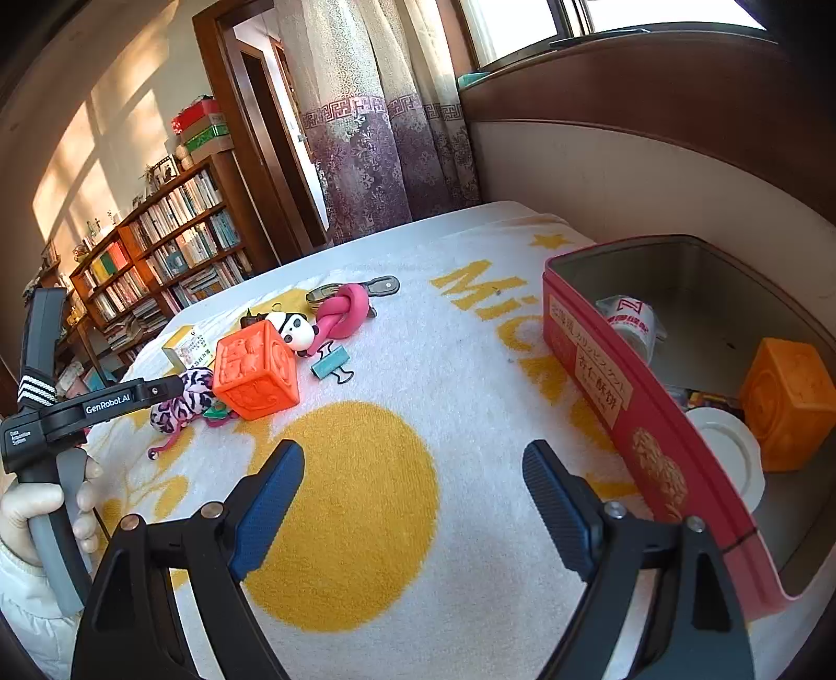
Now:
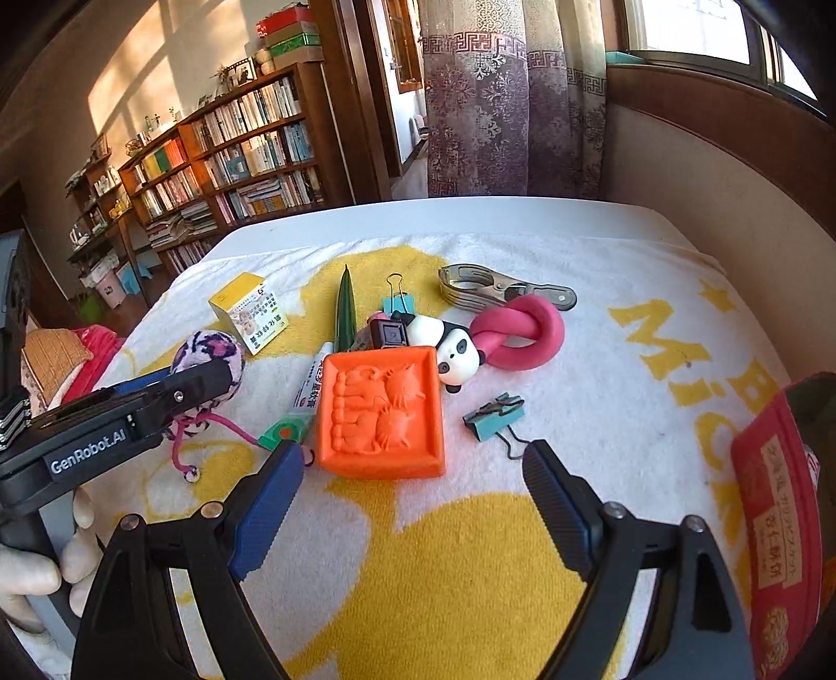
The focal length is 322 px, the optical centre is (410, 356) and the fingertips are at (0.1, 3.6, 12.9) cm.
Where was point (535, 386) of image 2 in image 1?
[362, 342]
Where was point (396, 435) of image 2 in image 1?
[249, 366]
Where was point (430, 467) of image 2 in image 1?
[277, 388]
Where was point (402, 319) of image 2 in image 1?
[260, 316]
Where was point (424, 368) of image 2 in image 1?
[264, 331]
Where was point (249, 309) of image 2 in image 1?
[187, 346]
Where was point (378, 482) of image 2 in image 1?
[261, 418]
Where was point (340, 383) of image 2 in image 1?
[224, 351]
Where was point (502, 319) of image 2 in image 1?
[329, 305]
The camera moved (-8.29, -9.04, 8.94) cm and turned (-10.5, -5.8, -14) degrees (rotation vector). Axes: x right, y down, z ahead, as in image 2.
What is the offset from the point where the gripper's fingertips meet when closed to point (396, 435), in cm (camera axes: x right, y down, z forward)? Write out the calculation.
Same point in image 1: (249, 366)
Lens distortion: small
Without the rotation = (249, 366) rotated by (10.5, 5.8, 14) degrees = (294, 273)
Disparity in y = 273 - 435 = -162 px
Pixels from centre = 273 - 356 = -83 px
Depth = (focal length * move down - pixels from centre * move ahead) / disparity = (322 * (-9.04) - (-83) * 8.94) / (-162) = (-2910.88 - (-742.02)) / (-162) = -2168.86 / (-162) = 13.4 cm
Right of the camera = (x - centre x) * depth / focal length = (396 - 410) * 13.4 / 322 = -0.6 cm
Down from the camera = (y - centre y) * depth / focal length = (435 - 356) * 13.4 / 322 = 3.3 cm
Offset = (right, down, depth) - fingertips = (-0.6, 3.3, 13.4) - (0.1, 3.6, 12.9) = (-0.7, -0.3, 0.5) cm
Would the fingertips close on that exact spot? maybe
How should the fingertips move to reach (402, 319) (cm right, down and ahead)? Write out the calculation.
Same point in image 1: (260, 316)
Lens distortion: too large to triangulate
Estimated depth ~ 16.8 cm
Right of the camera = (x - centre x) * depth / focal length = (402 - 410) * 16.8 / 322 = -0.4 cm
Down from the camera = (y - centre y) * depth / focal length = (319 - 356) * 16.8 / 322 = -1.9 cm
Offset = (right, down, depth) - fingertips = (-0.4, -1.9, 16.8) - (0.1, 3.6, 12.9) = (-0.5, -5.5, 3.9) cm
Would the fingertips close on that exact spot? no
